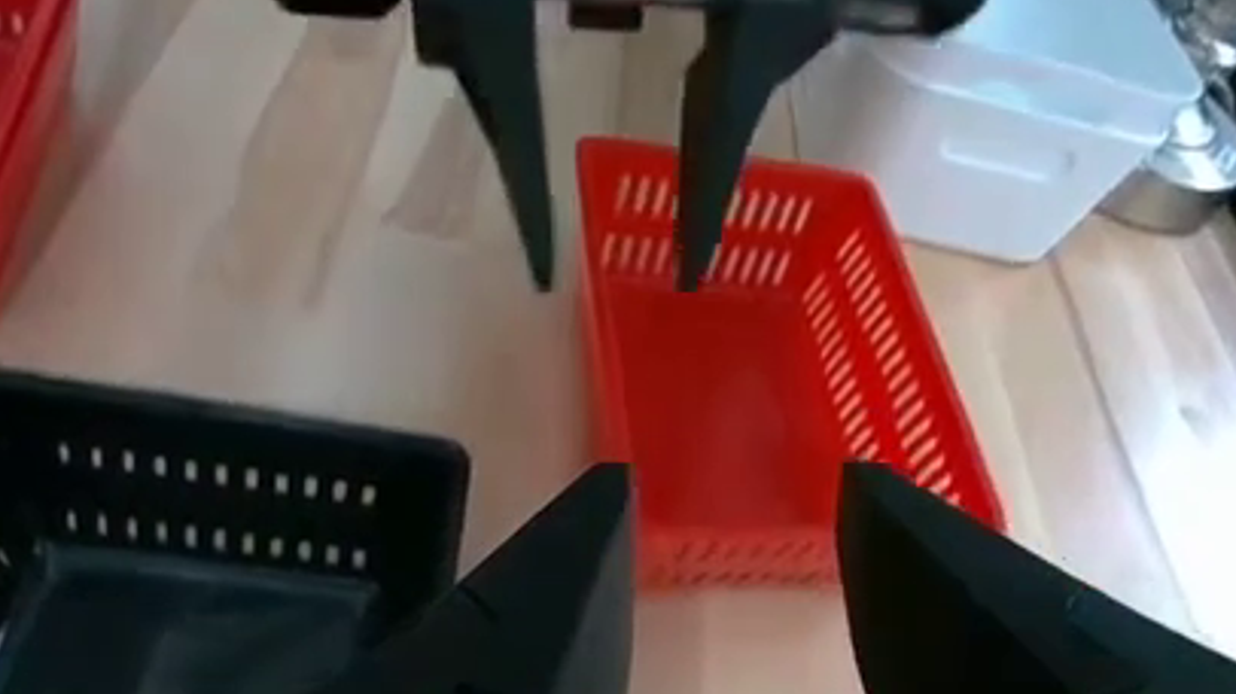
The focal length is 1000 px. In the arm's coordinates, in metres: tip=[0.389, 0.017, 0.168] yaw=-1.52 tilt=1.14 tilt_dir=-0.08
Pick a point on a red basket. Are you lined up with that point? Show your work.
Red basket: pixel (771, 372)
Spot straight below the gripper: below the picture
Error right in the picture ~ 0.073 m
Error up in the picture ~ 0.182 m
Picture right, in the arm's axes = (cos(yaw), sin(yaw)) = (cos(-1.52), sin(-1.52)) = (0.051, -0.999)
Picture up, in the arm's axes = (-sin(yaw), cos(yaw)) = (0.999, 0.051)
Move = error right * picture right + error up * picture up = 0.073 * (0.051, -0.999) + 0.182 * (0.999, 0.051) = (0.186, -0.064) m
Target = tip + move = (0.389, 0.017) + (0.186, -0.064) = (0.575, -0.047) m
Length of the move = sqrt(0.186**2 + (-0.064)**2) = 0.197 m
Lined up (within 0.02 m)? 0.197 >= 0.02, so no
